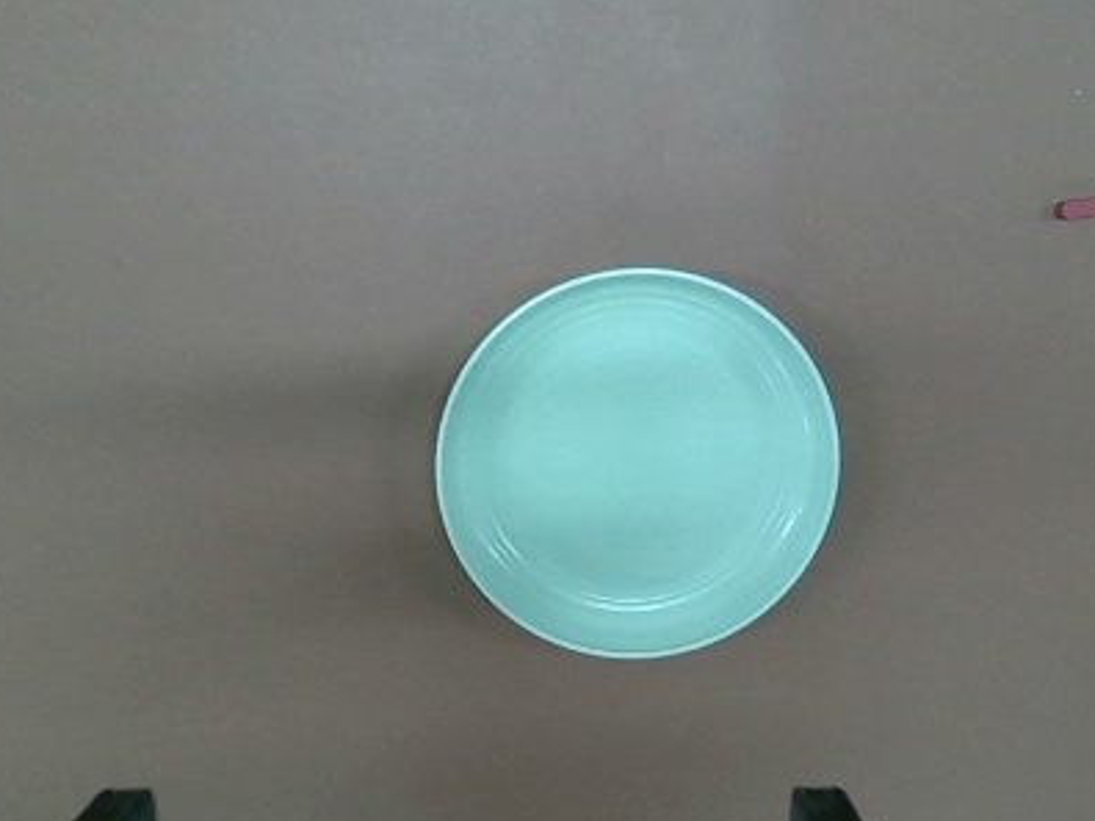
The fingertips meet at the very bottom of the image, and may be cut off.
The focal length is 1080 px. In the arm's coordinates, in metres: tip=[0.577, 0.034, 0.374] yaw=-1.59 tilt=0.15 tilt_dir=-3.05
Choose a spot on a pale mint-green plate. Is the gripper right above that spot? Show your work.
Pale mint-green plate: pixel (637, 435)
Going straight down, the gripper lands at: (509, 355)
Error right in the picture ~ 0.063 m
Error up in the picture ~ -0.044 m
Picture right, in the arm's axes = (cos(yaw), sin(yaw)) = (cos(-1.59), sin(-1.59)) = (-0.019, -1.000)
Picture up, in the arm's axes = (-sin(yaw), cos(yaw)) = (1.000, -0.019)
Move = error right * picture right + error up * picture up = 0.063 * (-0.019, -1.000) + (-0.044) * (1.000, -0.019) = (-0.045, -0.062) m
New position = tip + move = (0.577, 0.034) + (-0.045, -0.062) = (0.532, -0.028) m
Distance to move = sqrt((-0.045)**2 + (-0.062)**2) = 0.077 m
Lined up (within 0.02 m)? 0.077 >= 0.02, so no
